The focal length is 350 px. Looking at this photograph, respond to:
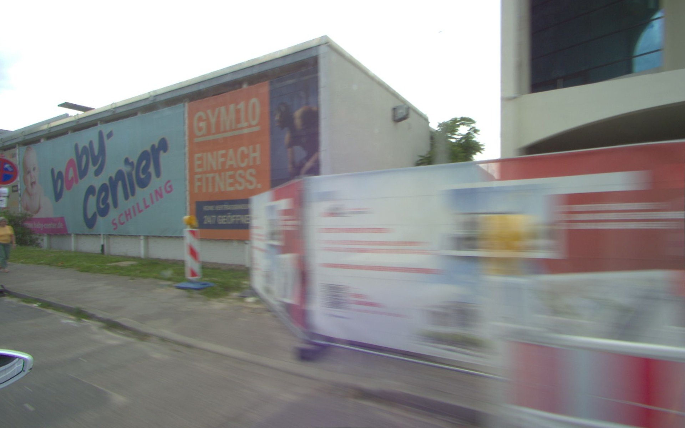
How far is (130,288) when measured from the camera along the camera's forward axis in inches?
297

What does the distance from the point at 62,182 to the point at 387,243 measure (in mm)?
26479

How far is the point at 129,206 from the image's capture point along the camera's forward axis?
18.6 metres

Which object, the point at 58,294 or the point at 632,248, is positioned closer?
the point at 632,248

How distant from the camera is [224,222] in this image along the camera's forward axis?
49.3ft

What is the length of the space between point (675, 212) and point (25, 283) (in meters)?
11.4

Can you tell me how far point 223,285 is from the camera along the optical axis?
767 centimetres

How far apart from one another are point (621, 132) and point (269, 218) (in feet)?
40.4

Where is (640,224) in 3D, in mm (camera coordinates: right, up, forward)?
(2105, -26, 2481)

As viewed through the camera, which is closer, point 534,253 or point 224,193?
point 534,253

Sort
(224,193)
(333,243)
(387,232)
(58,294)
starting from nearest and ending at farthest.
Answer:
(387,232)
(333,243)
(58,294)
(224,193)

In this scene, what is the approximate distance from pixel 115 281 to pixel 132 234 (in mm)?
12358

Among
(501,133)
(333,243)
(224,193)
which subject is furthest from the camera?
(224,193)

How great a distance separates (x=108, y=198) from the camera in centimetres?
1960

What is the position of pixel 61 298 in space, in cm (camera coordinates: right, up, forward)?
(-532, -142, 662)

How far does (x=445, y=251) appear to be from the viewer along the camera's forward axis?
10.5 ft

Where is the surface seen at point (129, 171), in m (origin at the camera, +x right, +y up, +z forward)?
(-11.27, 2.51, 18.52)

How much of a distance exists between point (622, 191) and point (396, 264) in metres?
1.87

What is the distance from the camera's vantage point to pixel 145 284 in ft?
25.8

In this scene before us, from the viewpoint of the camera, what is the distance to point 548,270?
9.22 ft

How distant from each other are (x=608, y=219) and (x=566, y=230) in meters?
0.27

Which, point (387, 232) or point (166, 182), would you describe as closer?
point (387, 232)

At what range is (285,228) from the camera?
15.6ft
